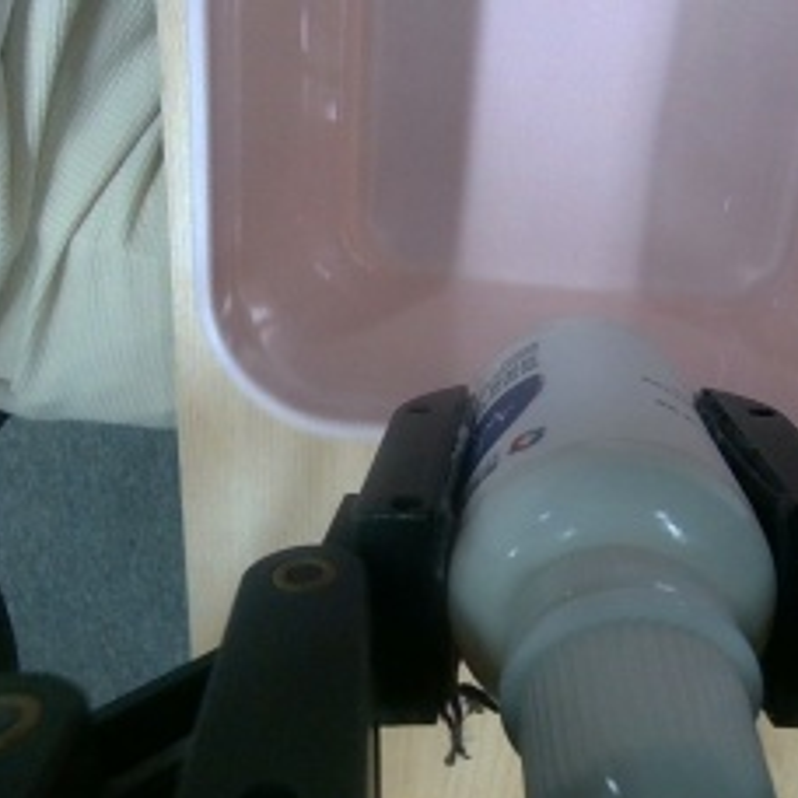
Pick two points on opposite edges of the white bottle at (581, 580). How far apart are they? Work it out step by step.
Real size ≈ 3.1 cm
Opposite edges: (449, 583), (771, 578)
Size in pixels = √((771 - 449)² + (583 - 578)²) = 322 px
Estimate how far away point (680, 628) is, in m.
0.063
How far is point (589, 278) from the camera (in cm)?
25.2
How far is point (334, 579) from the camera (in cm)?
7.0
